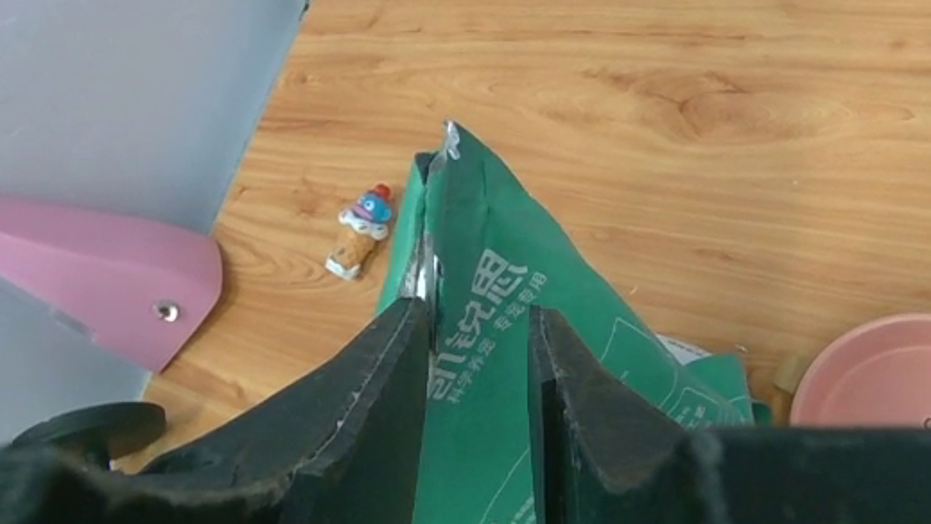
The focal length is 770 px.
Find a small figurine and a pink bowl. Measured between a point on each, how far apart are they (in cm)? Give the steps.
Small figurine: at (368, 214), depth ≈ 60.7 cm
Pink bowl: at (922, 370), depth ≈ 40.2 cm
Offset in the image plane ≈ 33.8 cm
Depth offset = 60.7 - 40.2 = 20.5 cm
Distance = √(offset in the image plane² + depth offset²) = √(33.8² + 20.5²) = 39.5 cm
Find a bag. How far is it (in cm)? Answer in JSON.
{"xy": [483, 253], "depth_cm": 17.0}
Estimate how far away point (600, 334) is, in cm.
20.0
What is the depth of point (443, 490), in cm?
17.4
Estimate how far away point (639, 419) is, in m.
0.088
